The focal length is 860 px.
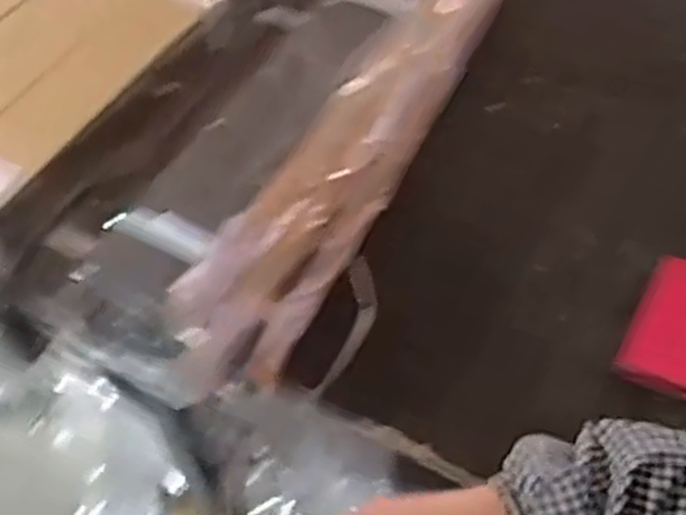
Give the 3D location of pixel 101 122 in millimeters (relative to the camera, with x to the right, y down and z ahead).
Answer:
(-259, -145, 926)

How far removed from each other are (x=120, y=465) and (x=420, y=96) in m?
0.873

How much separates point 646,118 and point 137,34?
2.219 feet

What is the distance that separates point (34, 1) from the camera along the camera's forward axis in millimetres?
974

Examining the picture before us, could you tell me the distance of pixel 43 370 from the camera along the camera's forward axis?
1596 mm

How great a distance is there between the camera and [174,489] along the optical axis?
4.927ft

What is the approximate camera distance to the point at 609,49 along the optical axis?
1175 mm

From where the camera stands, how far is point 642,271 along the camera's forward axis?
3.245ft

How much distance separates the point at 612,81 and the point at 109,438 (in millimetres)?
1022

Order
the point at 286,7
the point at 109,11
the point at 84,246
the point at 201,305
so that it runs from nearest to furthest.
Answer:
1. the point at 201,305
2. the point at 84,246
3. the point at 109,11
4. the point at 286,7

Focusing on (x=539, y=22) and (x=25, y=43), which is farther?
(x=539, y=22)

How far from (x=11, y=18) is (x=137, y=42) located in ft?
0.457

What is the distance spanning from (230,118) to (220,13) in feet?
0.479

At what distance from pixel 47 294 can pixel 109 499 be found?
817 mm

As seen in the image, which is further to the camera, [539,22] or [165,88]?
[539,22]

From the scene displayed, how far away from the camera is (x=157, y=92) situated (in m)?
0.971

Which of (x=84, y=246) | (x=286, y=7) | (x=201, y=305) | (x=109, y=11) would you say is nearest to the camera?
(x=201, y=305)

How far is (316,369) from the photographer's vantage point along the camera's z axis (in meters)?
1.086

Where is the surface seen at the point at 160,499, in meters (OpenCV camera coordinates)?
(-0.322, 0.427, 1.520)

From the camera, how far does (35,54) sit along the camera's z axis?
0.968 m

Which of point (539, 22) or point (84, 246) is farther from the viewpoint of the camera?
point (539, 22)

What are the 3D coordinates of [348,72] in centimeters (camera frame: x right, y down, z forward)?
(0.6, -20.0, 93.8)

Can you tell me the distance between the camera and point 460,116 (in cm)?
117.1
